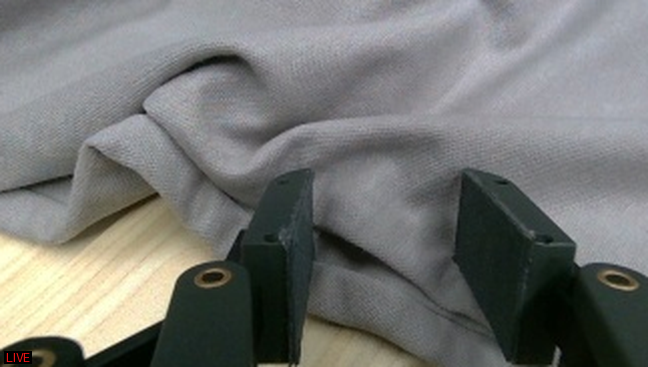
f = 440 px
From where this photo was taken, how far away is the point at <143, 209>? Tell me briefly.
Depth: 105 mm.
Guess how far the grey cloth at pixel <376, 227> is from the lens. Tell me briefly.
About 96 mm.
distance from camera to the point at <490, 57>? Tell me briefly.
It's roughly 133 mm from the lens.
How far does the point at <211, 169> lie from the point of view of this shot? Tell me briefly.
That's 100 mm.
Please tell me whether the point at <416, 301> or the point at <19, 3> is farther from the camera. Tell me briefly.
The point at <19, 3> is more distant.
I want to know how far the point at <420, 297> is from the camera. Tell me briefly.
I'd estimate 90 mm.
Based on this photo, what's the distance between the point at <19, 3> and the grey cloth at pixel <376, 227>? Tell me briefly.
Best guess: 128 mm.
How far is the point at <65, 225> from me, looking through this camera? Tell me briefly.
Maybe 111 mm.
